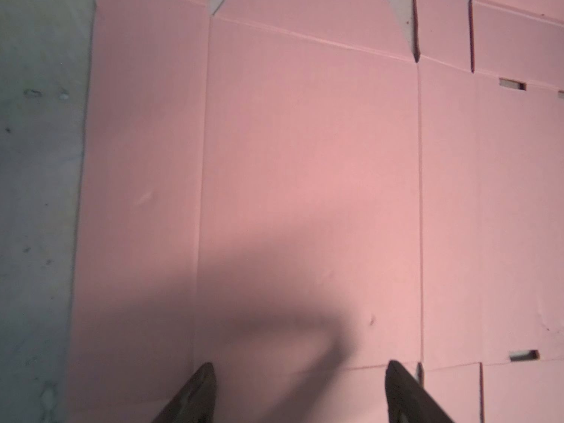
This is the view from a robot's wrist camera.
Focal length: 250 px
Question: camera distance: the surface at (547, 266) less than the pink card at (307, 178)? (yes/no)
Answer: No.

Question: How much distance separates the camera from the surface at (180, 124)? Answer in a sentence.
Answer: In camera coordinates, the surface at (180, 124) has a depth of 0.108 m.

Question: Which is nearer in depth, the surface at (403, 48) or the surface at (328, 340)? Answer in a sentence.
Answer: Comparing the surface at (403, 48) and the surface at (328, 340), the smaller distance from the camera belongs to the surface at (328, 340).

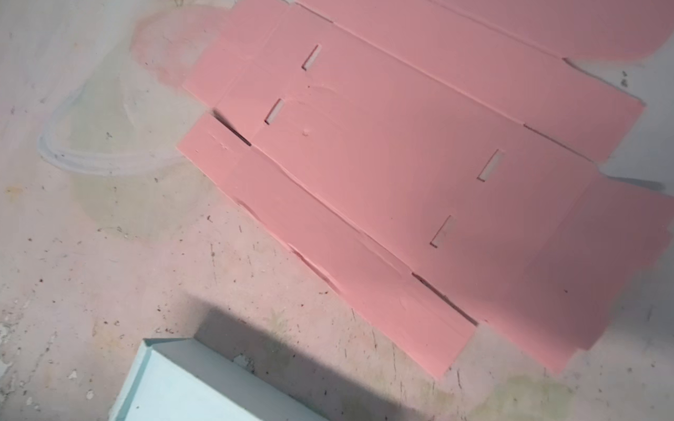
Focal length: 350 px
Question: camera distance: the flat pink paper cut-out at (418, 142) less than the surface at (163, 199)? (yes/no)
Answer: Yes.

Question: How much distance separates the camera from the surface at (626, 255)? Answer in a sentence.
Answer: In camera coordinates, the surface at (626, 255) has a depth of 0.183 m.

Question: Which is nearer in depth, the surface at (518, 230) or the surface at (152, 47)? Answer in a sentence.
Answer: Comparing the surface at (518, 230) and the surface at (152, 47), the smaller distance from the camera belongs to the surface at (518, 230).

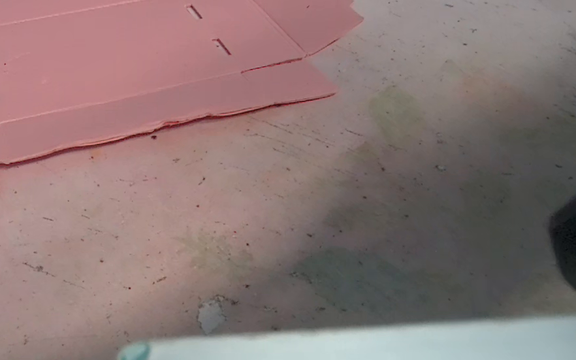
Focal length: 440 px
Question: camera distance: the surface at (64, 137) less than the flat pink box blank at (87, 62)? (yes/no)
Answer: Yes.

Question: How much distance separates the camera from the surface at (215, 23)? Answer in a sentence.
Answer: In camera coordinates, the surface at (215, 23) has a depth of 0.323 m.

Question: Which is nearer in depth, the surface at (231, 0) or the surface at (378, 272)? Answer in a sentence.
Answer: Comparing the surface at (231, 0) and the surface at (378, 272), the smaller distance from the camera belongs to the surface at (378, 272).

